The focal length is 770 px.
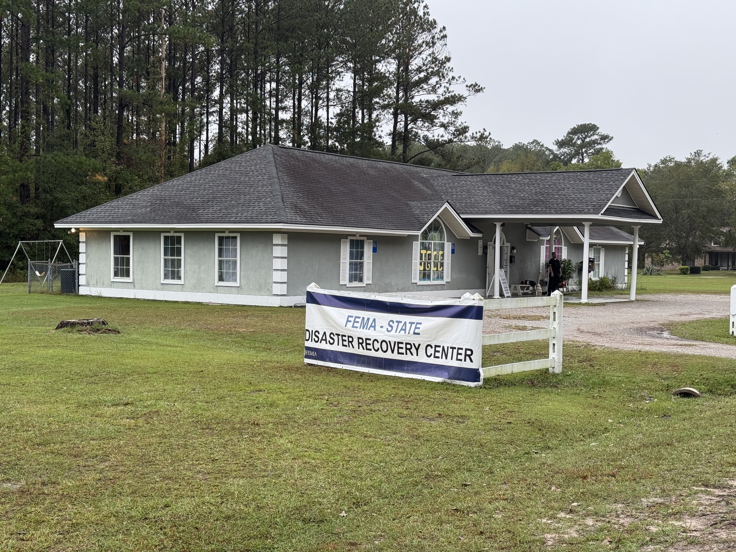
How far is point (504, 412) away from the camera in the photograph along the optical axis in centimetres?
884

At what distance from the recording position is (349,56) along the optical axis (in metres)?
50.4

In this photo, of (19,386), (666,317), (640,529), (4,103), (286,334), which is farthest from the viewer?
(4,103)

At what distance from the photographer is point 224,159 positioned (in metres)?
46.9

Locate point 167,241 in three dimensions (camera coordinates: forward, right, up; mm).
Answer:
(25250, -6543, 1121)

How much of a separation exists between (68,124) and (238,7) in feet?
44.7

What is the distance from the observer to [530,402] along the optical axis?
9.51 metres

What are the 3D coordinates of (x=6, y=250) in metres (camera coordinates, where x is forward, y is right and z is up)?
(38.50, -17.99, 1.28)

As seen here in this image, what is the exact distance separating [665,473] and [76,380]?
717 cm

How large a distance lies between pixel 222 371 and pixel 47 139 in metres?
40.8

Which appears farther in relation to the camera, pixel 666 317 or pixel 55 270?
pixel 55 270

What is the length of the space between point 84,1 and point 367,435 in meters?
41.2

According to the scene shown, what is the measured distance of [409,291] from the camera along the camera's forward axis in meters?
27.7

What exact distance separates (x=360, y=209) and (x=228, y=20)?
92.6ft

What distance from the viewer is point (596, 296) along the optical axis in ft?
105

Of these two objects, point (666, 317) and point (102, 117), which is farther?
point (102, 117)

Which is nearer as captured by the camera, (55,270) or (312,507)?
(312,507)

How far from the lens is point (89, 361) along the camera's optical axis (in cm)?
1149

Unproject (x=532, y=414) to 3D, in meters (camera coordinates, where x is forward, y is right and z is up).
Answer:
(8.78, 1.87, -1.57)

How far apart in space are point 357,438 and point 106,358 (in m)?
5.91

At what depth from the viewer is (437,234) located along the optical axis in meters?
29.0

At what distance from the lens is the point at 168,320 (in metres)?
18.5

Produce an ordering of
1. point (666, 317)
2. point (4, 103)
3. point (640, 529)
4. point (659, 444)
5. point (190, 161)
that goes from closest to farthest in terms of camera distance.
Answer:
1. point (640, 529)
2. point (659, 444)
3. point (666, 317)
4. point (190, 161)
5. point (4, 103)
